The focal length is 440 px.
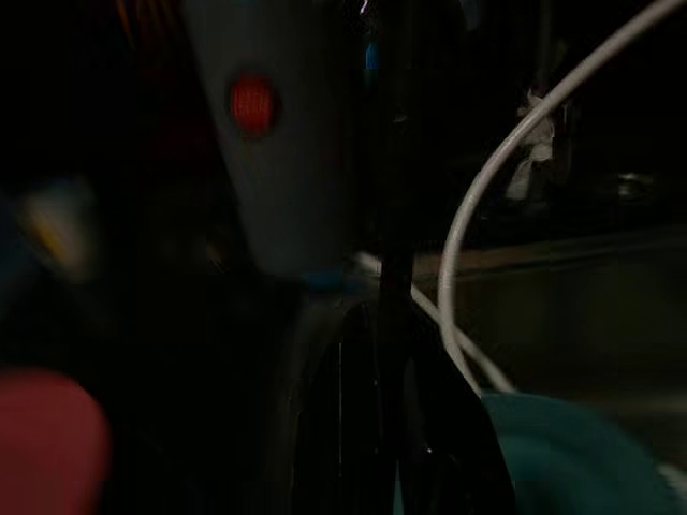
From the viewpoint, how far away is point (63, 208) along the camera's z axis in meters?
0.46

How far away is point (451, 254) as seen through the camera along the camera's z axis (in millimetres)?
309

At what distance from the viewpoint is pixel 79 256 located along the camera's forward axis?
1.556ft

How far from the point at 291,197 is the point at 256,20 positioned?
137 millimetres

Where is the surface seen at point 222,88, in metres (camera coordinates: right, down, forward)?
(-0.094, -0.125, 0.335)

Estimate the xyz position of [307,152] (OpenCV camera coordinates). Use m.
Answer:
(-0.030, -0.079, 0.355)

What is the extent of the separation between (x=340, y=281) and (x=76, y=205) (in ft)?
1.00

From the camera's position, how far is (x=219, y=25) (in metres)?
0.31

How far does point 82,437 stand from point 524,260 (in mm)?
381

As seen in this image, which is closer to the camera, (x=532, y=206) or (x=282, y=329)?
(x=282, y=329)

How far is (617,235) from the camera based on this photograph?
41.7 cm

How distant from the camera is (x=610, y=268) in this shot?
0.41 m

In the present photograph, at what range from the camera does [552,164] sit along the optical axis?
42.1cm

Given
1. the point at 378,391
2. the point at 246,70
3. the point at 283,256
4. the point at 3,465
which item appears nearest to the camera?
the point at 378,391

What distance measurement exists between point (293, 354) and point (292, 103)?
19.7 centimetres

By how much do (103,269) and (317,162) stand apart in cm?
27.4

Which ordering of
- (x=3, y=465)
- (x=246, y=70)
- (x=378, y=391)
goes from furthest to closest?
(x=246, y=70) → (x=3, y=465) → (x=378, y=391)

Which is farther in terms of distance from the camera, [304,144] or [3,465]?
[304,144]

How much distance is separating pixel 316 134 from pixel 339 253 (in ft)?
0.37

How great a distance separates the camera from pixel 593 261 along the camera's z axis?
0.41 meters

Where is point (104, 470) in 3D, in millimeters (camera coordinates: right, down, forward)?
(-128, 119, 229)

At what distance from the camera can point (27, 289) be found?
0.44m

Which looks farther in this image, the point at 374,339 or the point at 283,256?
the point at 283,256
